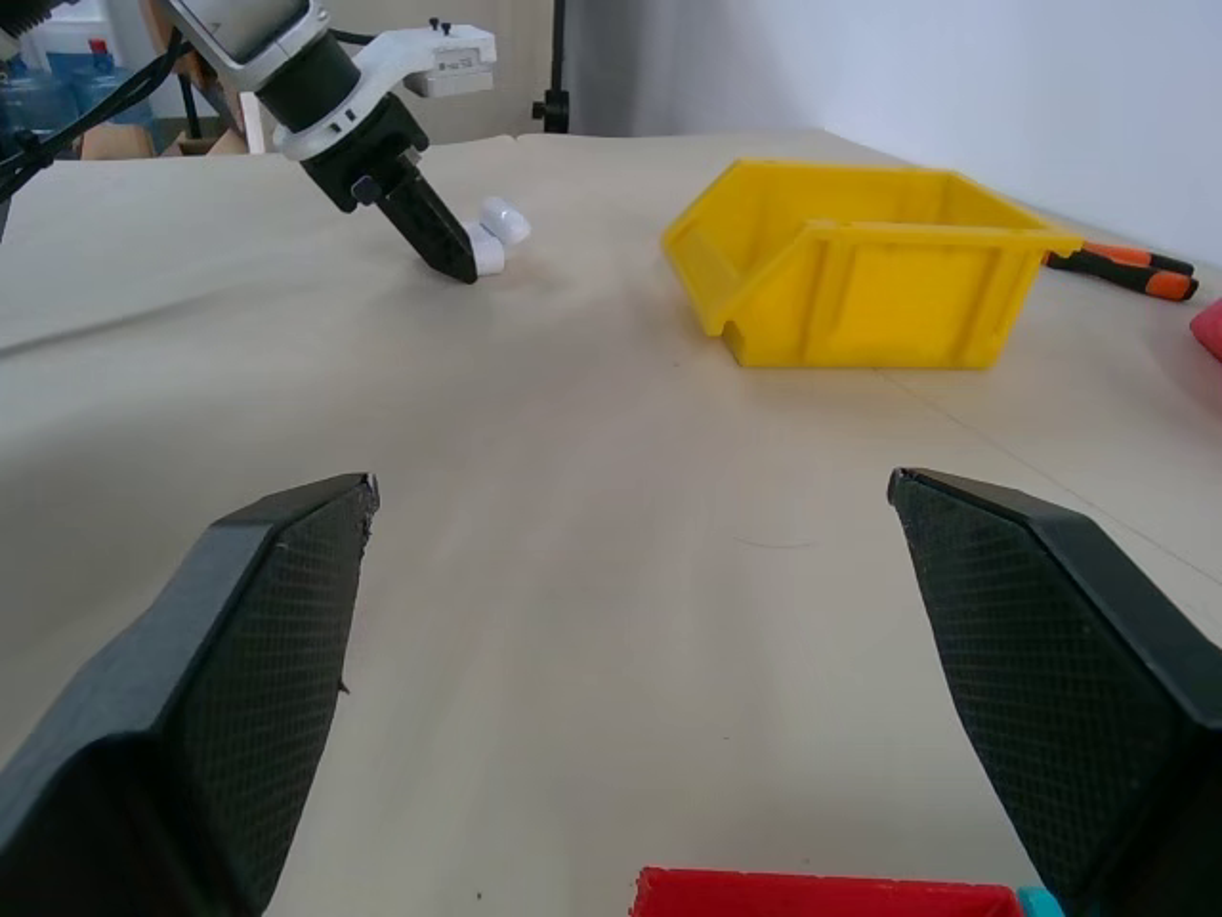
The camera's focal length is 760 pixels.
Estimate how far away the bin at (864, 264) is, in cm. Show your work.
True size ≈ 18.6 cm
Edge pixels: (670, 262), (1037, 266)
Size in the image = √((1037 − 670)² + (266 − 262)²) = 367 px
Distance = focal length × true size / size in the image = 760 × 18.6 / 367 = 38.5 cm
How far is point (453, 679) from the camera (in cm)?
21.4
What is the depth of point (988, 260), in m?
0.367
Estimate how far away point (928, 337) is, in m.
0.390
